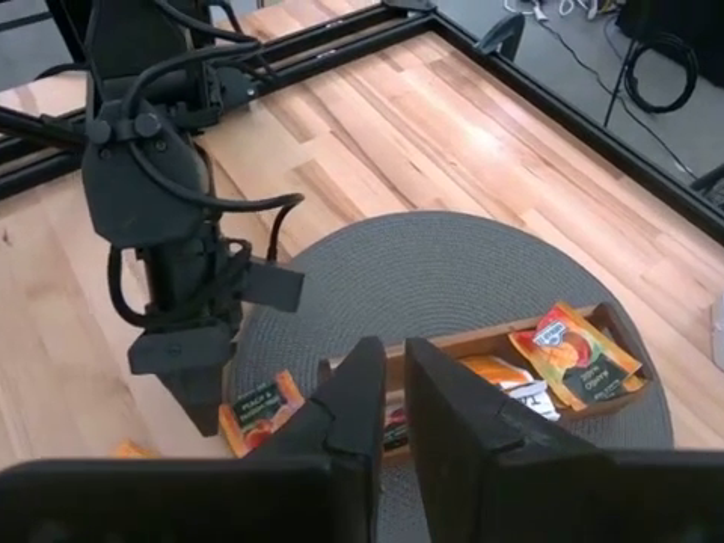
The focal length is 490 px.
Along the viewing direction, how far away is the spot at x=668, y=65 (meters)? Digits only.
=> 2.160
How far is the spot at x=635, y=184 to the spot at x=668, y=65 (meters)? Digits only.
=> 2.056
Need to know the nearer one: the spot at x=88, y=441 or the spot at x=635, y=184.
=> spot at x=88, y=441
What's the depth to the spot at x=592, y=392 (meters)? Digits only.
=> 0.354
